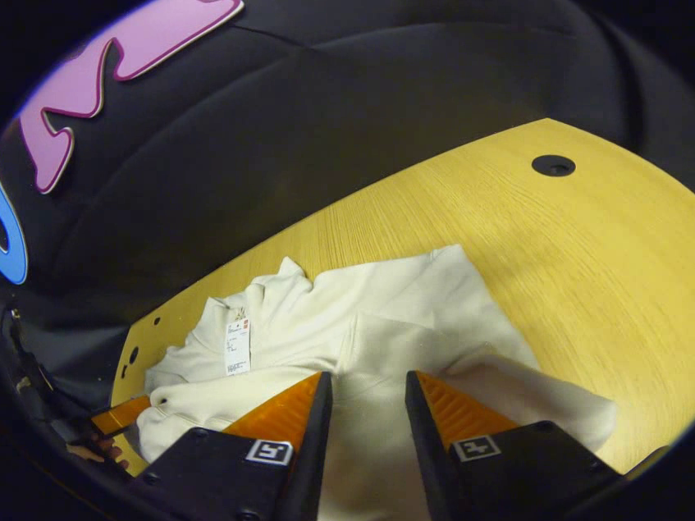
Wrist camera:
Prompt: Compare the depth of pixel [134, 294] and pixel [457, 82]. Which is farther?
Response: Pixel [134, 294]

Prompt: I'd like to know the distance between pixel [457, 82] and pixel [289, 415].
Response: 0.412 metres

Prompt: Measure pixel [281, 248] to pixel [402, 208], straight line.
Response: 0.186 metres

Prompt: pixel [516, 259] further than 0.084 metres from cam
Answer yes or no.
Response: Yes

Prompt: Find the distance between pixel [419, 70] and pixel [134, 294].
Response: 0.676 metres

